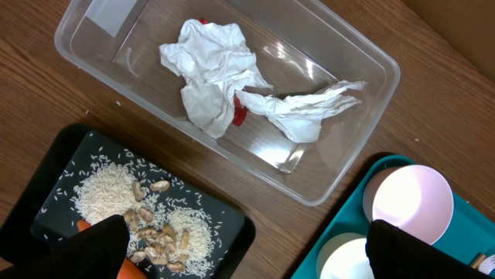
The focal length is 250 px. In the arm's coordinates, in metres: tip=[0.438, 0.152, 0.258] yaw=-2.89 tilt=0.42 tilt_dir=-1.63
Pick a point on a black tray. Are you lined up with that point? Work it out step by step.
Black tray: pixel (50, 174)
Going straight down, the gripper lands at: (222, 154)
Error right in the image ≈ -0.215 m
Error up in the image ≈ -0.024 m
Image right, in the arm's axes = (cos(yaw), sin(yaw)) = (cos(-2.89), sin(-2.89)) = (-0.969, -0.249)
Image up, in the arm's axes = (-sin(yaw), cos(yaw)) = (0.249, -0.969)
Move = error right × image right + error up × image up = -0.215 × (-0.969, -0.249) + (-0.024) × (0.249, -0.969) = (0.202, 0.077) m
Goal = tip + move = (0.438, 0.152) + (0.202, 0.077) = (0.640, 0.229) m
Length of the move = √(0.202² + 0.077²) = 0.216 m
Lined up (within 0.02 m)? 0.216 ≥ 0.02, so no
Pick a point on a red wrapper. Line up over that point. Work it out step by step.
Red wrapper: pixel (240, 115)
Going straight down, the gripper lands at: (222, 154)
Error right in the image ≈ 0.022 m
Error up in the image ≈ 0.053 m
Image right, in the arm's axes = (cos(yaw), sin(yaw)) = (cos(-2.89), sin(-2.89)) = (-0.969, -0.249)
Image up, in the arm's axes = (-sin(yaw), cos(yaw)) = (0.249, -0.969)
Move = error right × image right + error up × image up = 0.022 × (-0.969, -0.249) + 0.053 × (0.249, -0.969) = (-0.008, -0.057) m
Goal = tip + move = (0.438, 0.152) + (-0.008, -0.057) = (0.430, 0.095) m
Length of the move = √((-0.008)² + (-0.057)²) = 0.058 m
Already lined up (within 0.02 m)? 0.058 ≥ 0.02, so no
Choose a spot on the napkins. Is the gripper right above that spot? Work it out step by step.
Napkins: pixel (213, 74)
Going straight down, the gripper lands at: (222, 154)
Error right in the image ≈ -0.013 m
Error up in the image ≈ 0.103 m
Image right, in the arm's axes = (cos(yaw), sin(yaw)) = (cos(-2.89), sin(-2.89)) = (-0.969, -0.249)
Image up, in the arm's axes = (-sin(yaw), cos(yaw)) = (0.249, -0.969)
Move = error right × image right + error up × image up = -0.013 × (-0.969, -0.249) + 0.103 × (0.249, -0.969) = (0.038, -0.097) m
Goal = tip + move = (0.438, 0.152) + (0.038, -0.097) = (0.476, 0.055) m
Length of the move = √(0.038² + (-0.097)²) = 0.104 m
Lined up (within 0.02 m)? 0.104 ≥ 0.02, so no
